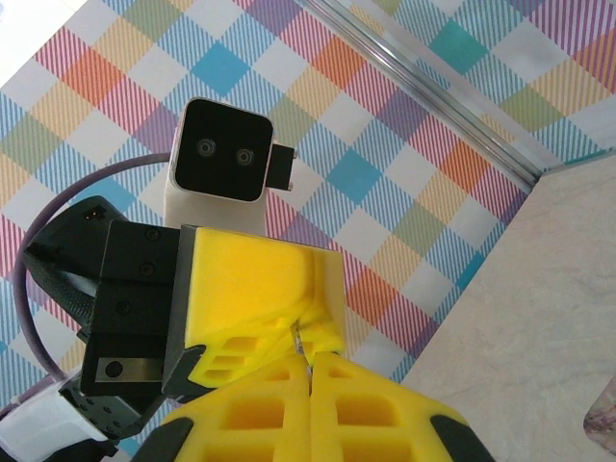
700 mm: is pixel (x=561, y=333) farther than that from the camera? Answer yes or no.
no
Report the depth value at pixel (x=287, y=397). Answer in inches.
Around 2.8 in.
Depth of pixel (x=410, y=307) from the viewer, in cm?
About 77.6 cm from the camera.
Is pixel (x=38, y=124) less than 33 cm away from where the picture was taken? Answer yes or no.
no
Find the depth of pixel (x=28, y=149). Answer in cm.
It's about 71.1 cm away.
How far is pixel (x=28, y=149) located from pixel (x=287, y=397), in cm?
Approximately 84.5 cm.
